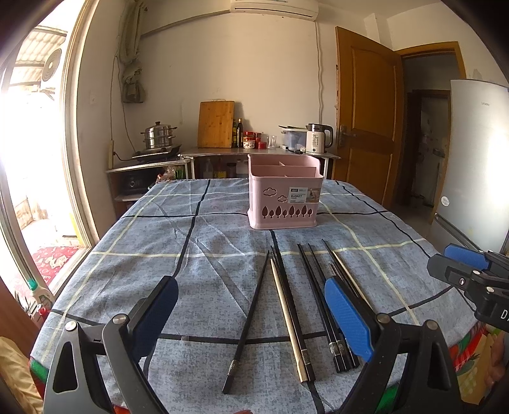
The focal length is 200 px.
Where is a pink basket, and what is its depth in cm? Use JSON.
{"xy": [285, 184], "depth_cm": 36.7}
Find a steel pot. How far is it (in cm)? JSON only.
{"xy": [158, 135], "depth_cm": 129.6}
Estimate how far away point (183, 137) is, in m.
1.618
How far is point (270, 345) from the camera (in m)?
0.179
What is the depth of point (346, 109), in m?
1.266
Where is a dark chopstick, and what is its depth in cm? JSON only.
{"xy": [234, 365], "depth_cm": 15.5}
